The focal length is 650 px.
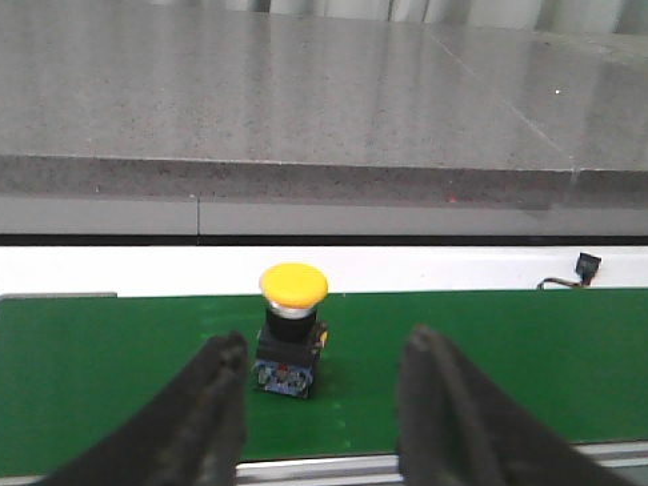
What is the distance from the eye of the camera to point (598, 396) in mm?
410

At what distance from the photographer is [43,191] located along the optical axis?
1.929ft

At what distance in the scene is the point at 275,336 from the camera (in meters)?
0.375

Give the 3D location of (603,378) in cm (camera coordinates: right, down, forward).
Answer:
(17.9, 8.7, 42.4)

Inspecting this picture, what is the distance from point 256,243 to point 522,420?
58.5 centimetres

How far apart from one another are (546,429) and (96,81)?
29.57 inches

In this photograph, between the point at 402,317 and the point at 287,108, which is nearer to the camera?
the point at 402,317

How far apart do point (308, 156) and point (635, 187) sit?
34.3cm

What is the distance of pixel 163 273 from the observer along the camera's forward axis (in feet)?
1.970

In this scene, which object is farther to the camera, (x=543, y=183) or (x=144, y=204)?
(x=543, y=183)

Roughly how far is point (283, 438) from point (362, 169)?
1.054ft

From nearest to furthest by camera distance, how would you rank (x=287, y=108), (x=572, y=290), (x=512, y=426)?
1. (x=512, y=426)
2. (x=572, y=290)
3. (x=287, y=108)

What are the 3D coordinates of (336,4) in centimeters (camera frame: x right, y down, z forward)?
(2.3, -43.6, 118.6)

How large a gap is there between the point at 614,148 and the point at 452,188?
21.2cm

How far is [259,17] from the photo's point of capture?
1117 millimetres

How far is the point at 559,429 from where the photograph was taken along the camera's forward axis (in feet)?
1.258

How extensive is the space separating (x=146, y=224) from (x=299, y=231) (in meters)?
0.150

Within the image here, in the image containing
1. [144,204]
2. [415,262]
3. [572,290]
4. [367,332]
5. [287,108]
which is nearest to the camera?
[367,332]

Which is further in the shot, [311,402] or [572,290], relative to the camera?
[572,290]

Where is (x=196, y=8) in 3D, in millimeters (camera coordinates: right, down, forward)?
(-221, -407, 1128)

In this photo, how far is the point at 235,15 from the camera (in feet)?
3.669

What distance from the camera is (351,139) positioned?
26.47 inches

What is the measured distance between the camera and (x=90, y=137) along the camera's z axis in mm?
611
